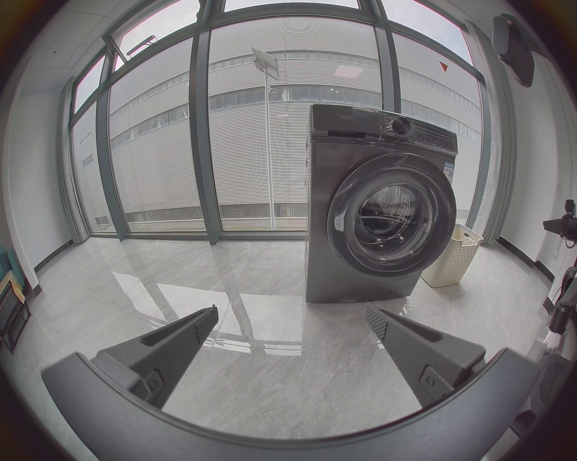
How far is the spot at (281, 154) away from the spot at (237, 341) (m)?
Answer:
1.232 metres
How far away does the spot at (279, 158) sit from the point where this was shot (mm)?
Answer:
1171 millimetres
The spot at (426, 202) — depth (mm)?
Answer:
484 millimetres
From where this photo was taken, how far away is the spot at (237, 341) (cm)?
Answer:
56.4 centimetres
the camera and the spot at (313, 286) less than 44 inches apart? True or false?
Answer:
true
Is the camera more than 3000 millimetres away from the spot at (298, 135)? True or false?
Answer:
false
